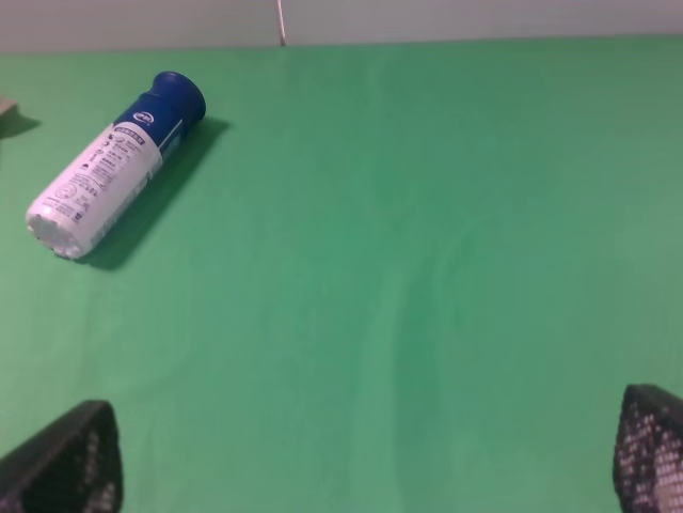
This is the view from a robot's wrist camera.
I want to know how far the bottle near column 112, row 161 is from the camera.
Depth: 46.3 centimeters.
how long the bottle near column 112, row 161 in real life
Around 17.6 centimeters, longest side.
